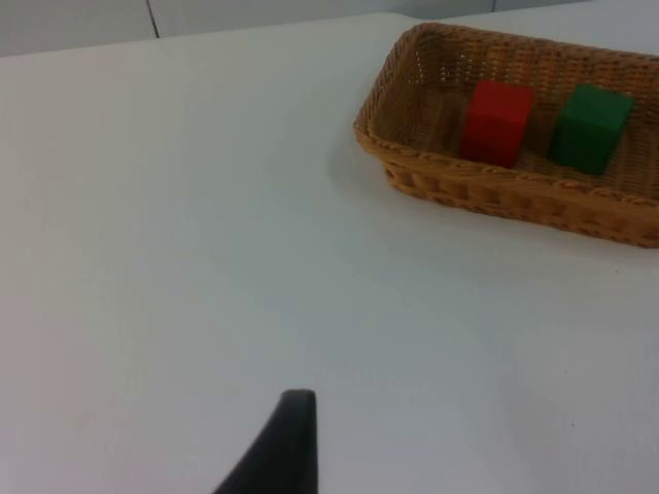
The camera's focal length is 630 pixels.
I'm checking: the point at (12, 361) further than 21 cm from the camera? yes
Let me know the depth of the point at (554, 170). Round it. roughly 55 cm
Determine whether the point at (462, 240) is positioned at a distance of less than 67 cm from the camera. yes
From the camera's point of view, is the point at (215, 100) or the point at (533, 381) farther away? the point at (215, 100)
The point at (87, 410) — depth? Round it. roughly 43 cm
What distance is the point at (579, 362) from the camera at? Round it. roughly 44 cm
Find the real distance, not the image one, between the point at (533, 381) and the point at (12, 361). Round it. roughly 37 cm
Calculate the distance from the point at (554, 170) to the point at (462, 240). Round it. roughly 11 cm
